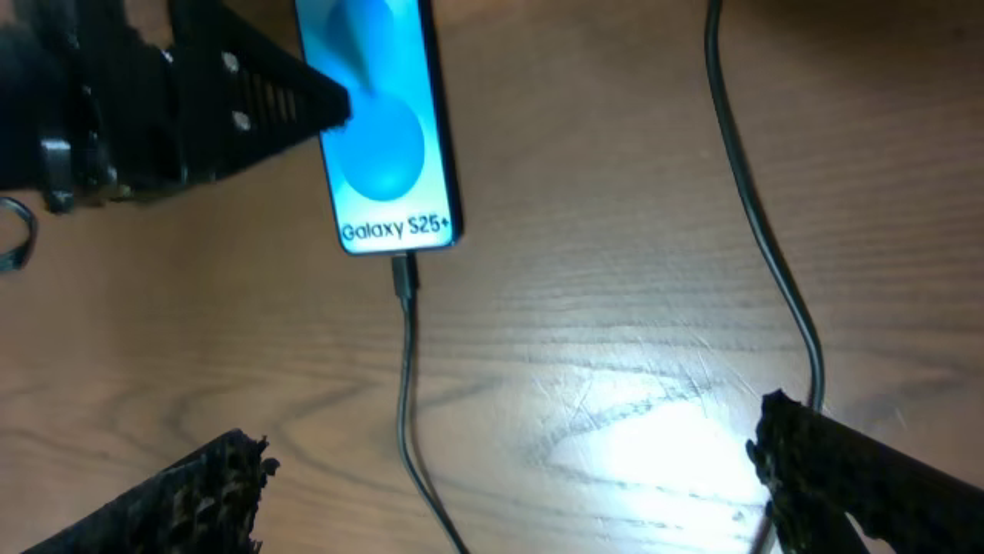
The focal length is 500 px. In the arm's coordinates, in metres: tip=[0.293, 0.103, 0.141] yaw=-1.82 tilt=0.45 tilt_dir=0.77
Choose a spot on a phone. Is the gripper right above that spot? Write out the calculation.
Phone: at (366, 37)
Spot straight below the gripper: (614, 291)
Gap right in the image ≈ -0.123 m
Gap up in the image ≈ 0.119 m
Image right, in the arm's axes = (cos(yaw), sin(yaw)) = (cos(-1.82), sin(-1.82)) = (-0.247, -0.969)
Image up, in the arm's axes = (-sin(yaw), cos(yaw)) = (0.969, -0.247)
Move = gap right × image right + gap up × image up = -0.123 × (-0.247, -0.969) + 0.119 × (0.969, -0.247) = (0.146, 0.090) m
Target = tip + move = (0.293, 0.103) + (0.146, 0.090) = (0.439, 0.193) m
Distance to move = √(0.146² + 0.090²) = 0.172 m
Lined up (within 0.02 m)? 0.172 ≥ 0.02, so no
